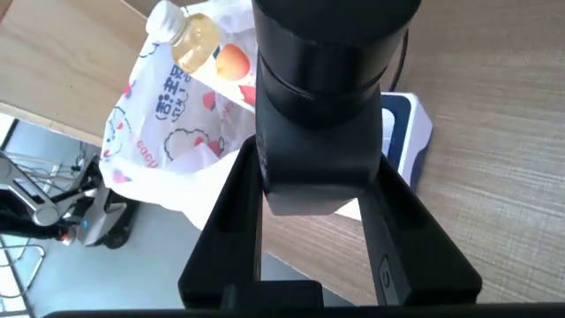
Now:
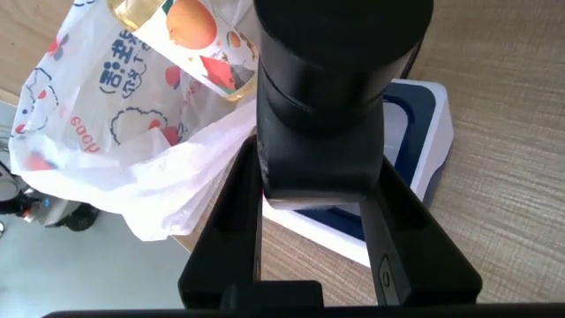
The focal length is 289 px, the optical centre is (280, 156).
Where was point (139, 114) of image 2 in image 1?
[185, 133]
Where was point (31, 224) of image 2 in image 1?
[69, 246]
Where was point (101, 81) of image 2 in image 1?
[157, 111]
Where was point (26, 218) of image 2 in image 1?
[65, 241]
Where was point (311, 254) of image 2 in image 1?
[338, 223]
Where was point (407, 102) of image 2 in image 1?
[393, 109]
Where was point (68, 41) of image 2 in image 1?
[135, 84]
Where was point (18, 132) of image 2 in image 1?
[104, 156]
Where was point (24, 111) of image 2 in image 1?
[108, 140]
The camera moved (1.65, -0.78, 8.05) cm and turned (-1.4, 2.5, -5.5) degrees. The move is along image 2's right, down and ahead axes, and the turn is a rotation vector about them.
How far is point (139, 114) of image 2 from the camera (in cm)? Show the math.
In image 1: (185, 133)
Lens distortion: small
With the camera's turn undone = (185, 133) rotated by (1.4, -2.5, 5.5) degrees = (174, 116)
Disparity in x = 174 - 139 = 35 px
Pixels from centre = 174 - 280 = -106 px
Depth = (focal length * move right - pixels from centre * move ahead) / disparity = (289 * 1.65 - (-106) * 8.05) / 35 = (476.85 - (-853.3)) / 35 = 1330.15 / 35 = 38.0 cm
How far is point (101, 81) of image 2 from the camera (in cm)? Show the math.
In image 1: (157, 111)
Lens distortion: small
With the camera's turn undone = (157, 111) rotated by (1.4, -2.5, 5.5) degrees = (147, 90)
Disparity in x = 147 - 101 = 46 px
Pixels from centre = 147 - 280 = -133 px
Depth = (focal length * move right - pixels from centre * move ahead) / disparity = (289 * 1.65 - (-133) * 8.05) / 46 = (476.85 - (-1070.65)) / 46 = 1547.5 / 46 = 33.6 cm
